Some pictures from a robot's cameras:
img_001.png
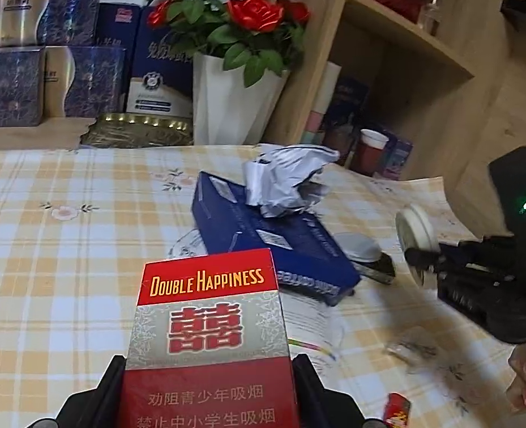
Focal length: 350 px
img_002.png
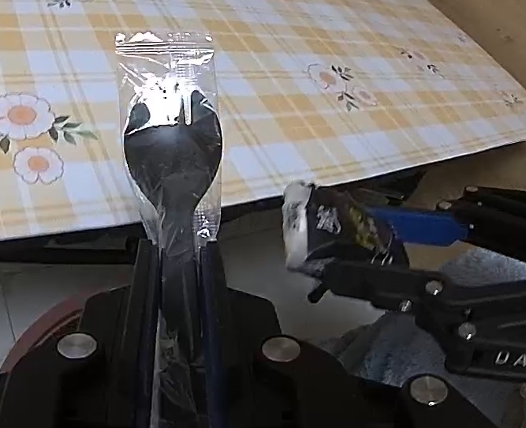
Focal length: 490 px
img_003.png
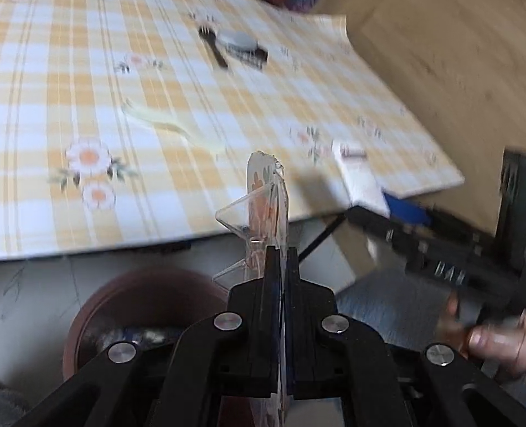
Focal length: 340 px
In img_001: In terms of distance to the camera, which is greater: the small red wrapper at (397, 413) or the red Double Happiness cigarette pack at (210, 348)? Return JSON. {"answer": "small red wrapper"}
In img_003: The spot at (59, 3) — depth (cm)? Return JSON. {"answer_cm": 33}
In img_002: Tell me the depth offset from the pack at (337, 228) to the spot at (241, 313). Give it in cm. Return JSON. {"answer_cm": -11}
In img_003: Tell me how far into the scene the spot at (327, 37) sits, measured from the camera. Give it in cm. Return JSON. {"answer_cm": 81}
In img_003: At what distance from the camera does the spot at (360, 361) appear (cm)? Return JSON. {"answer_cm": 7}
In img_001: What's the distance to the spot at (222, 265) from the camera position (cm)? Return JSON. {"answer_cm": 14}
